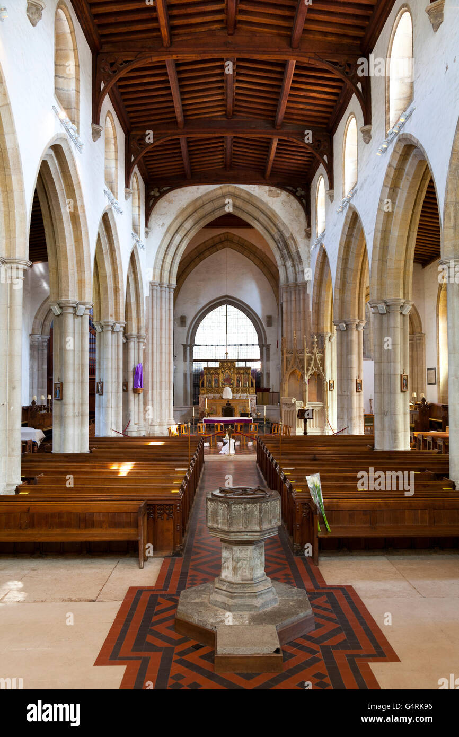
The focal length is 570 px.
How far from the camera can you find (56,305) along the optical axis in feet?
36.9

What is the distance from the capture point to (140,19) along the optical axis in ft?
36.7

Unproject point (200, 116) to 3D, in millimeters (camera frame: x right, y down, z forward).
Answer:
(-812, -7087, 15938)

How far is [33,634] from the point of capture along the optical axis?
4.48m

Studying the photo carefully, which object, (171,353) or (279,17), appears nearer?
(279,17)

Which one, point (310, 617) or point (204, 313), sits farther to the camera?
point (204, 313)

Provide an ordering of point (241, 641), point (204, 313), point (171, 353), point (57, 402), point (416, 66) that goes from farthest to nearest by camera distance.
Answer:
point (204, 313)
point (171, 353)
point (57, 402)
point (416, 66)
point (241, 641)

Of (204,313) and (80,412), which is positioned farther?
(204,313)

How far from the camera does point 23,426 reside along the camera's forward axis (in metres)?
18.1

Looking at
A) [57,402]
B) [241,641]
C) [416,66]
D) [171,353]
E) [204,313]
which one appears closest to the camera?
[241,641]

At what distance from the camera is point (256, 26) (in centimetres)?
1172

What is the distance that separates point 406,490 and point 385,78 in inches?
317

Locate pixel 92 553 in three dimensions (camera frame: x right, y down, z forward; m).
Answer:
(-1.63, 2.19, 6.73)

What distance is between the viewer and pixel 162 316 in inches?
823

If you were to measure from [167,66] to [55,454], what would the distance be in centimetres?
881

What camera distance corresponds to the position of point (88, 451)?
11414mm

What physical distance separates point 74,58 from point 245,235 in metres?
18.1

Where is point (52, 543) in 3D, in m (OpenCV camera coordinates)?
(-2.09, 2.07, 6.71)

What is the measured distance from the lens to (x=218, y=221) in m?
27.0

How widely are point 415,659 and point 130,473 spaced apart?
535 centimetres

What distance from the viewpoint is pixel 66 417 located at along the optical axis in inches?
436

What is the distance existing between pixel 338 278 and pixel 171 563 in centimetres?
1124

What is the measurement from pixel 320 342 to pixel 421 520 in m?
13.3
